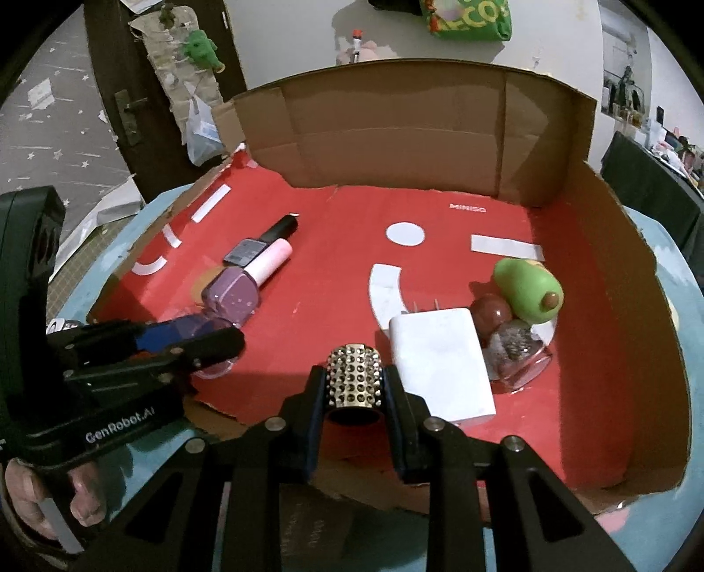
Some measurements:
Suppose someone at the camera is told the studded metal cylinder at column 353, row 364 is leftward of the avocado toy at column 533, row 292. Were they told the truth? Yes
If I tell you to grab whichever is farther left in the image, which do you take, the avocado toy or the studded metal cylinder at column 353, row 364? The studded metal cylinder
